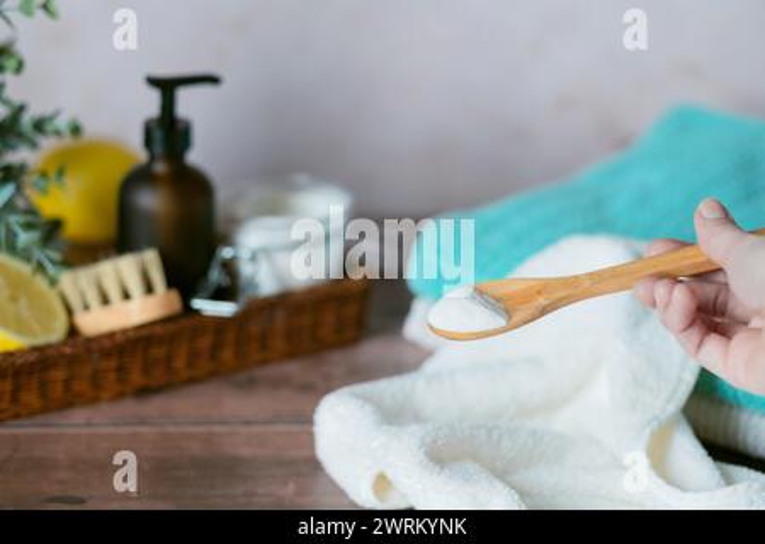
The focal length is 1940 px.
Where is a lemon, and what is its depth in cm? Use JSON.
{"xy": [85, 187], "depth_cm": 154.6}
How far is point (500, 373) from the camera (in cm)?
132.2
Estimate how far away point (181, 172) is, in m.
1.445
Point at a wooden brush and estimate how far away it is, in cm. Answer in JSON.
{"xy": [119, 293], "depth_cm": 139.7}
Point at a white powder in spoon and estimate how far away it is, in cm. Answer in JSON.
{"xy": [466, 313], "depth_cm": 116.9}
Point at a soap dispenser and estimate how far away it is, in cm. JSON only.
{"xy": [169, 196], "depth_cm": 143.8}
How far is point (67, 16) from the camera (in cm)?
165.0
